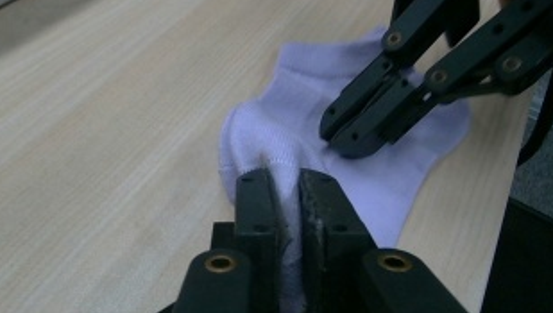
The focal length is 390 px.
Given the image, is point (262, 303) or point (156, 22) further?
point (156, 22)

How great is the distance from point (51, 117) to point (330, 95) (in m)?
0.13

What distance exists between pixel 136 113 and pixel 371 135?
0.11 metres

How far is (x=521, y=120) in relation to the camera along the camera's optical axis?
22.2cm

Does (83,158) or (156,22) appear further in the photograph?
(156,22)

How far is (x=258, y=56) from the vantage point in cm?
21.7

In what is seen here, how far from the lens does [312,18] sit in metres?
0.25

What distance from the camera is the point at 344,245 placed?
0.07 metres

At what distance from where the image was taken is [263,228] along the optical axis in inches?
3.07

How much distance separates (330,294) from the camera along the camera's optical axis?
0.07 meters

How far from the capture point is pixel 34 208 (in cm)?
14.3

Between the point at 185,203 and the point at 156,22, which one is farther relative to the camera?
the point at 156,22

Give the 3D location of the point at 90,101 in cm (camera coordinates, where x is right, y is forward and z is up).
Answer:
(-8.8, 17.8, 2.6)

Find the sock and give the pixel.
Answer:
(289,118)

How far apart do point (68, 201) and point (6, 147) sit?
40 mm

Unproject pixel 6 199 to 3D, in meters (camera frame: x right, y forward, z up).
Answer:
(-0.106, 0.143, -0.017)

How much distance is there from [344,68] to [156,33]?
105mm

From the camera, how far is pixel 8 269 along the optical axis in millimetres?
128
